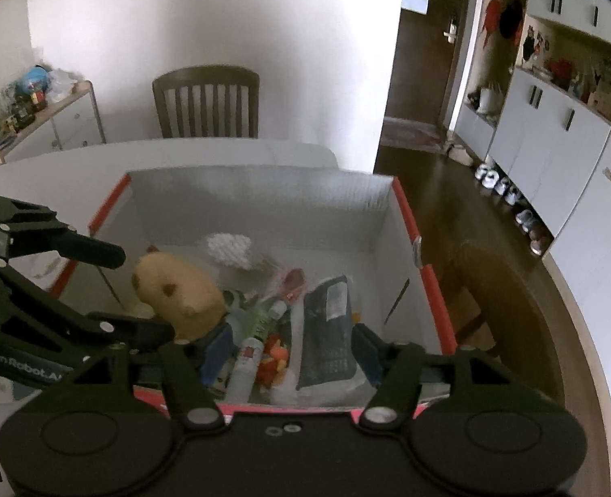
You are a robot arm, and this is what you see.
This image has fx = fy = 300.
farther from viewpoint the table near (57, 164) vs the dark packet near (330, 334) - The table.
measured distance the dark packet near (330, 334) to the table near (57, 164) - 70.7 cm.
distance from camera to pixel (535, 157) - 150.1 cm.
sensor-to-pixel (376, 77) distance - 104.6 cm.
